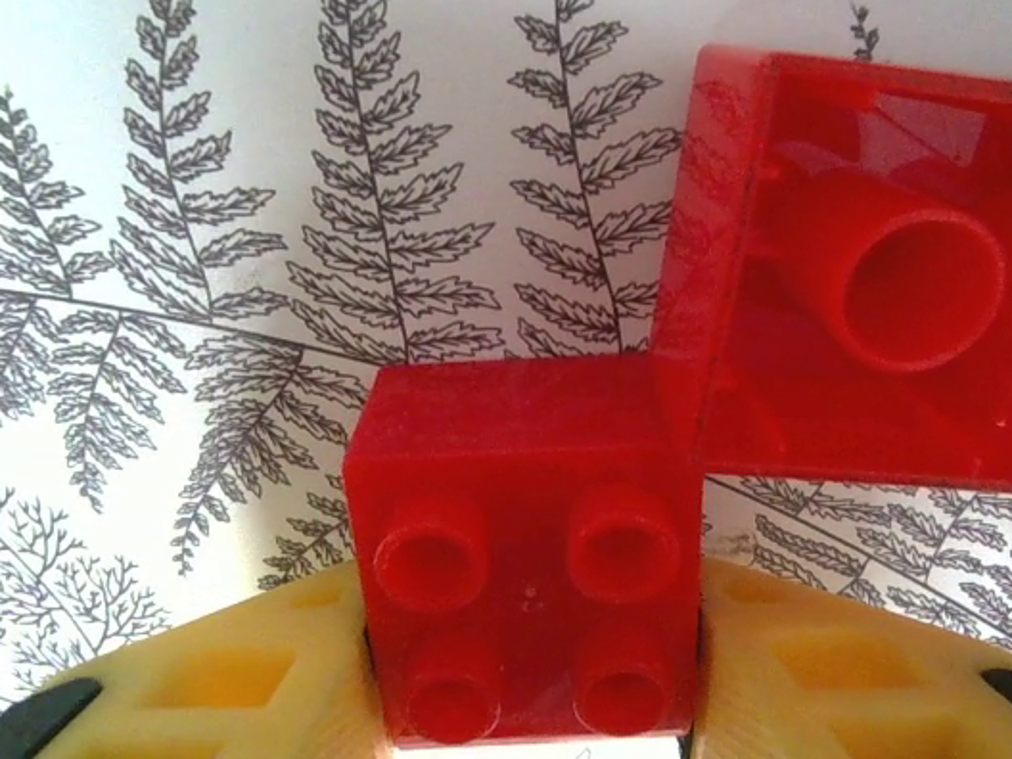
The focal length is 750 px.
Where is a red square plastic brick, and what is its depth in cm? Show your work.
Pixel: (524, 495)
Edge pixels: (360, 559), (698, 539)
Apparent span = sqrt((698 - 360)**2 + (559 - 539)**2) = 339 px
True span ~ 3.1 cm
Distance from the camera = focal length * true span / apparent span = 750 * 3.1 / 339 = 6.9 cm
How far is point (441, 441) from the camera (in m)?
0.07
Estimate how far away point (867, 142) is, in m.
0.07
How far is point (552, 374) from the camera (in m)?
0.08
